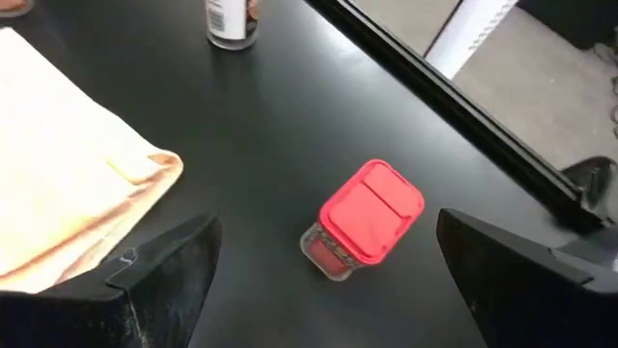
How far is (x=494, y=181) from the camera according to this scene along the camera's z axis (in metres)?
0.332

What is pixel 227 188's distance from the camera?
0.904 feet

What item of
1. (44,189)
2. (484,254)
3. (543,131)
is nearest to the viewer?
(484,254)

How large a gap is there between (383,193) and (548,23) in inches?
100.43

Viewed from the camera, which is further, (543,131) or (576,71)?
(576,71)

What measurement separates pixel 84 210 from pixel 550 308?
0.251 meters

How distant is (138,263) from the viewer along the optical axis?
6.8cm

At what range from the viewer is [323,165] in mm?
303

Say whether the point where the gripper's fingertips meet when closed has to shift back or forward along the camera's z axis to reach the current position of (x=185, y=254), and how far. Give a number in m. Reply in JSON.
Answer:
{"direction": "back", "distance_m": 0.029}

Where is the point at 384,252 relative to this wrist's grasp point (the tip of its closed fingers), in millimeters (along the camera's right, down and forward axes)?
(37, 30, 81)

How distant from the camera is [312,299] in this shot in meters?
0.247

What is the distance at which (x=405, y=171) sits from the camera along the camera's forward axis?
317 mm

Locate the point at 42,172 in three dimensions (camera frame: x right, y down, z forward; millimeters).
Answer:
(-190, 1, 225)

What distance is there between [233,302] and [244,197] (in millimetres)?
84

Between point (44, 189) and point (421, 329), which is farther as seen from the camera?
point (421, 329)

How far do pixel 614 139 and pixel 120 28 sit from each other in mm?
2288

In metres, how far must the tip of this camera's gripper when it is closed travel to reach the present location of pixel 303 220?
0.168

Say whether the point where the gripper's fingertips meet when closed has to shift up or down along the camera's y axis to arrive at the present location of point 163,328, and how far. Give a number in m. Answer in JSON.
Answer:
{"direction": "down", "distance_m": 0.017}

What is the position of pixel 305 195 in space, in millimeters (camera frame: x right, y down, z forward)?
(-1, 22, 286)

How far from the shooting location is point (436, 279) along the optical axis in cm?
27.2

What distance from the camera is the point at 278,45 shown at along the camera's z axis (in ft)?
1.192

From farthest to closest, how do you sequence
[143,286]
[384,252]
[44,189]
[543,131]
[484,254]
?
[543,131] → [44,189] → [384,252] → [484,254] → [143,286]

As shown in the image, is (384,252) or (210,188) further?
(210,188)

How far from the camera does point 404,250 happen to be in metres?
0.279

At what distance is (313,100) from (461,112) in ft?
0.553

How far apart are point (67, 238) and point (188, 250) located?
0.188 m

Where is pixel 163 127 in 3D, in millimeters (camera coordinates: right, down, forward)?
(-131, -41, 290)
